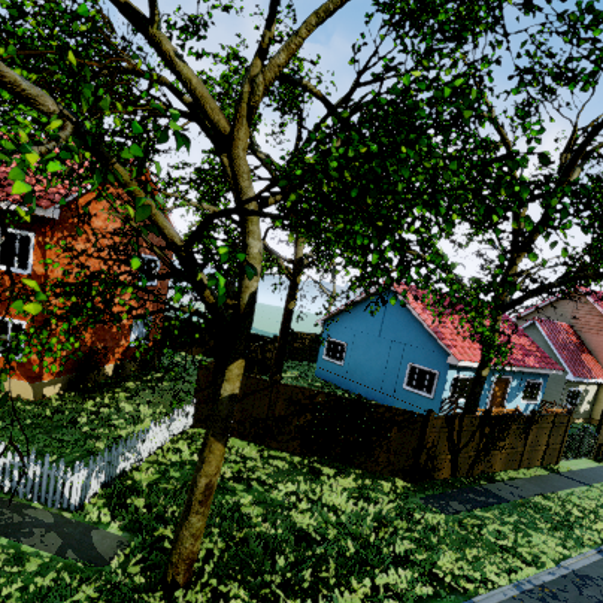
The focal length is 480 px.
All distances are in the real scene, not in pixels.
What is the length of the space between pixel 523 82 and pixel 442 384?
59.9 feet

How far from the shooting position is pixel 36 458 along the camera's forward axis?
1215 cm

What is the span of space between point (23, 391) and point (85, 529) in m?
8.49

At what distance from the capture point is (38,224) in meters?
16.1

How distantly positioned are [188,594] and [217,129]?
27.2 ft

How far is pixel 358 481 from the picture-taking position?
46.8ft

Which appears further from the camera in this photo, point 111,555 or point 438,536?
point 438,536

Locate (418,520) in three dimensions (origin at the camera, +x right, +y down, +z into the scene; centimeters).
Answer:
(341, 645, 1337)

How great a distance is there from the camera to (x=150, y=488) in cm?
1185

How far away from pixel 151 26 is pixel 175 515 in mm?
9677

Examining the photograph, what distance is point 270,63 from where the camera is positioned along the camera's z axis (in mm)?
8217

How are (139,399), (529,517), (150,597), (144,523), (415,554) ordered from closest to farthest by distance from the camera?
(150,597), (144,523), (415,554), (529,517), (139,399)

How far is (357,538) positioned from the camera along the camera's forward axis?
11.3 meters

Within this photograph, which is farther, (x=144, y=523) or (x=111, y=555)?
(x=144, y=523)

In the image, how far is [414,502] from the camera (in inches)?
561

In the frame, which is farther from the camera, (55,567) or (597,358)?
(597,358)

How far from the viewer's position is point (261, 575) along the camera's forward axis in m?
9.12

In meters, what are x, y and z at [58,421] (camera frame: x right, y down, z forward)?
(-8.01, 4.03, 15.09)

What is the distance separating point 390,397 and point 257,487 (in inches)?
574

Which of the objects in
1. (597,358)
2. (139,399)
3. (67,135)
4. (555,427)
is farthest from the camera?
(597,358)

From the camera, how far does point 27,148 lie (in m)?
3.10

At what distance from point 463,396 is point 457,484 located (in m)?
8.67

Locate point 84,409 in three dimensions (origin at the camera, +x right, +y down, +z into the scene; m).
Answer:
(-7.71, 3.91, 16.30)
